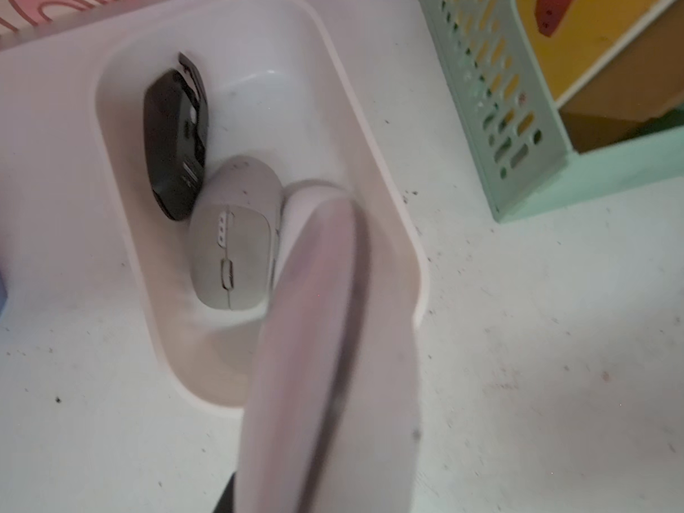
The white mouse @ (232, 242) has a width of 6.2 cm.
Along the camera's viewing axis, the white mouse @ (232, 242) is 25.2 cm out.
